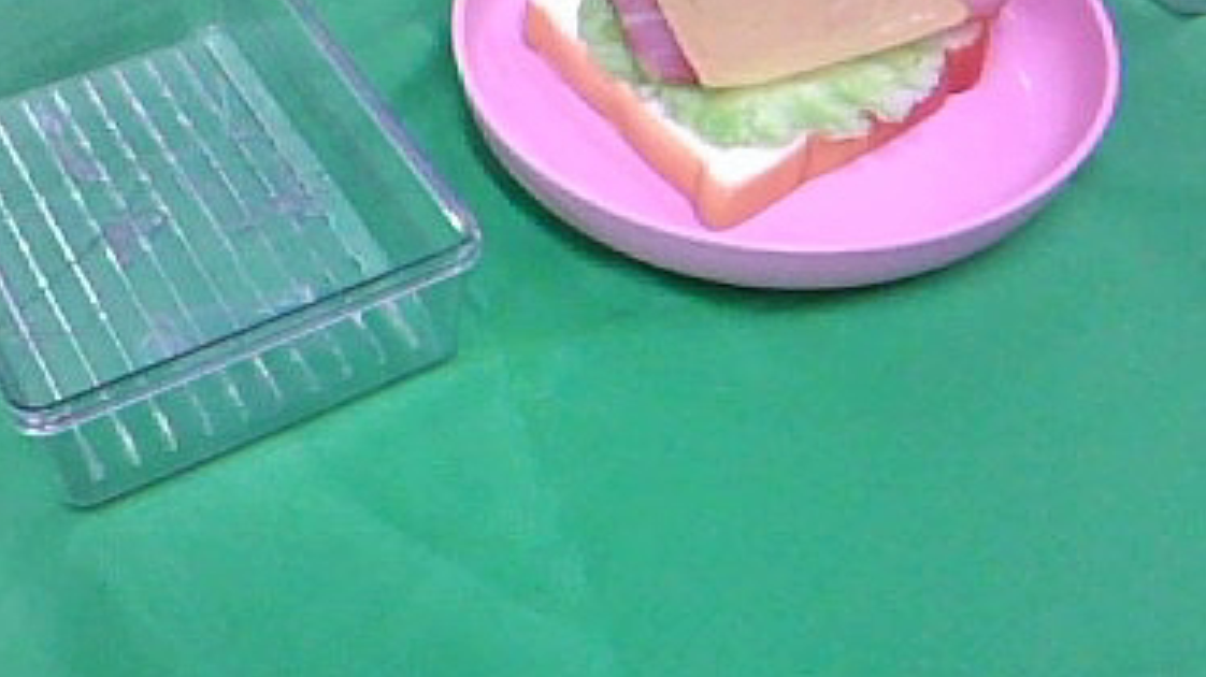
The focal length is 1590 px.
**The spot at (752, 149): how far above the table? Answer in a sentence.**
Its height is 0.9 inches.

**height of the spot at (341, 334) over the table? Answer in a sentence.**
Its height is 1.3 inches.

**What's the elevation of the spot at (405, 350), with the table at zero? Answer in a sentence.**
It's 0.6 inches up.

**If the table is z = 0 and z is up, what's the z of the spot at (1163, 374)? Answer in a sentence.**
Its height is 0.0 inches.

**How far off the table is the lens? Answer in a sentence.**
The camera is at 14.0 inches.

